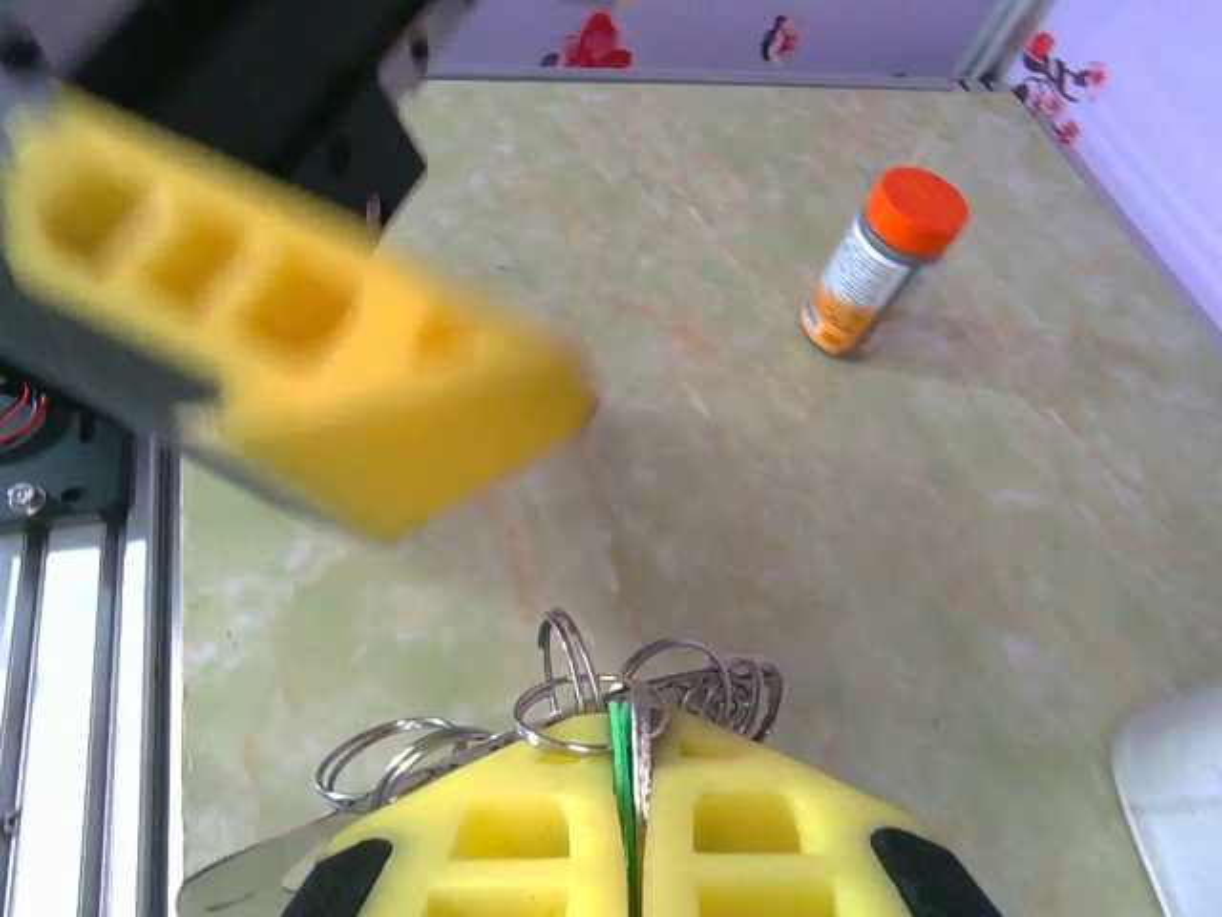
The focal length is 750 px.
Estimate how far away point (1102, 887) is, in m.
0.34
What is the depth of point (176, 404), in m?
0.07
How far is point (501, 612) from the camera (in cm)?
34.7
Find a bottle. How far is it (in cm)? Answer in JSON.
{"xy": [913, 214], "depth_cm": 38.4}
